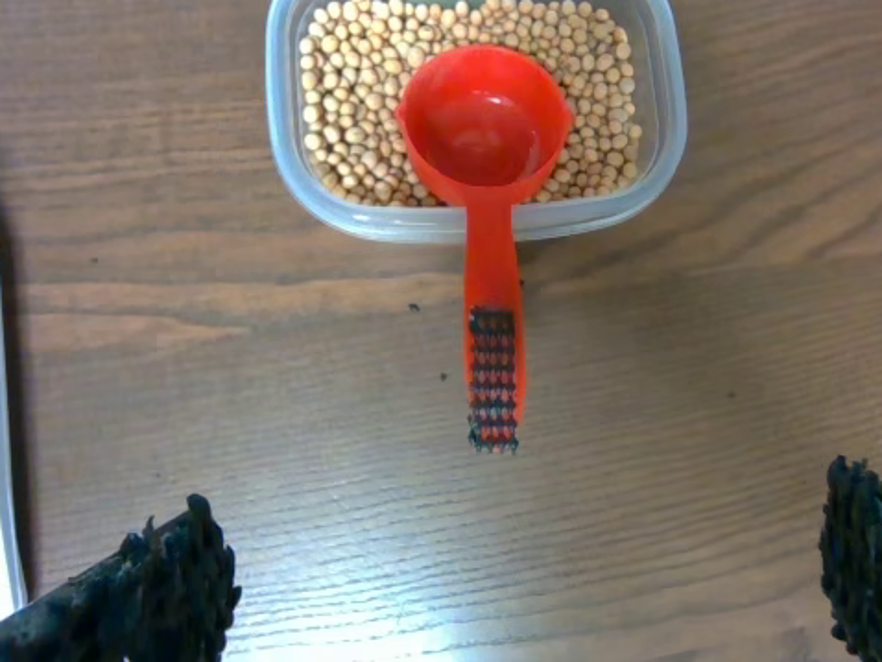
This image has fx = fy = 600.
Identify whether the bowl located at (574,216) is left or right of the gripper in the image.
right
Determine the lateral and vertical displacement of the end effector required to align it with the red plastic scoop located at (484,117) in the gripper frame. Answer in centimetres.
left by 1.0 centimetres, up by 4.8 centimetres
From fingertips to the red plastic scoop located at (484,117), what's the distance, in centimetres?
18.7 centimetres
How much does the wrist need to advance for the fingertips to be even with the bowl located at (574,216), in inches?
6.0 inches
